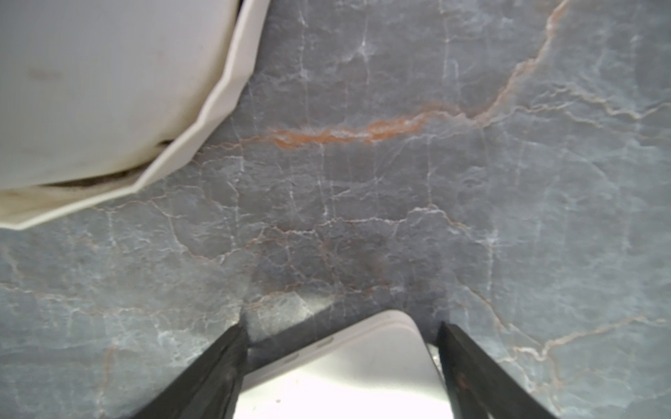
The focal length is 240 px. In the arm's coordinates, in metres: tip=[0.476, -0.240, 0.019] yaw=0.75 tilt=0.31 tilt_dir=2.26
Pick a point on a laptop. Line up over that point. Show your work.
Laptop: pixel (337, 385)
Going straight down, the gripper lands at: (338, 339)
Gap right in the image ≈ -0.001 m
Gap up in the image ≈ -0.007 m
Image right, in the arm's axes = (cos(yaw), sin(yaw)) = (cos(0.75), sin(0.75)) = (0.732, 0.682)
Image up, in the arm's axes = (-sin(yaw), cos(yaw)) = (-0.682, 0.732)
Move = gap right × image right + gap up × image up = -0.001 × (0.732, 0.682) + (-0.007) × (-0.682, 0.732) = (0.004, -0.006) m
New position = tip + move = (0.476, -0.240) + (0.004, -0.006) = (0.480, -0.246) m
Length of the move = √(0.004² + (-0.006)²) = 0.007 m
Lined up to begin with (within 0.02 m)? 0.007 < 0.02, so yes
